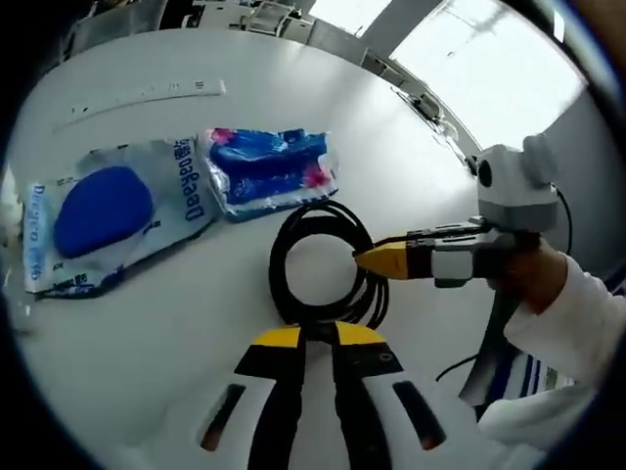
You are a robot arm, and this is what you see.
**Depth estimate for the surface at <329, 387>, please. (Unit: centimetres) A rough figure will do.**
Approx. 13 cm.

**Depth estimate for the surface at <183, 304>, please. (Unit: centimetres) A rough figure will do.**
Approx. 11 cm.

**Depth estimate for the surface at <437, 93>, please. (Unit: centimetres) A rough figure will do.**
Approx. 152 cm.

**Depth estimate for the surface at <191, 229>, please. (Unit: centimetres) A rough figure will do.**
Approx. 13 cm.

